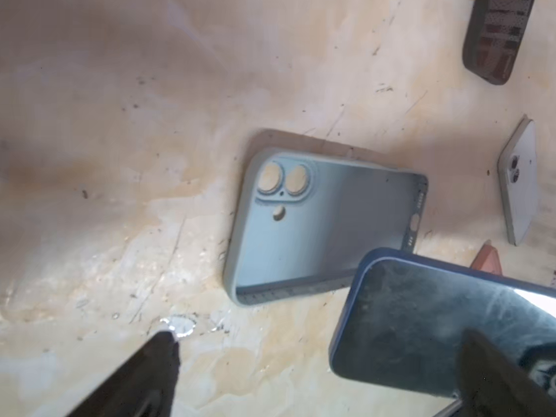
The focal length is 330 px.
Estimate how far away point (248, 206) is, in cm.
15.4
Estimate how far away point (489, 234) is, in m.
0.366
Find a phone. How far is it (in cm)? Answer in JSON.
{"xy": [417, 300], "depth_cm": 16.1}
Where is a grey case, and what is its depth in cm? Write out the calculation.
Location: (301, 238)
Edges: (313, 293), (339, 159)
Apparent size = √((339 − 313)² + (293 − 159)²) = 136 px
Real size ≈ 7.6 cm
Distance = focal length × real size ÷ apparent size = 330 × 7.6 ÷ 136 = 18.4 cm
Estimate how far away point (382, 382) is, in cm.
17.6
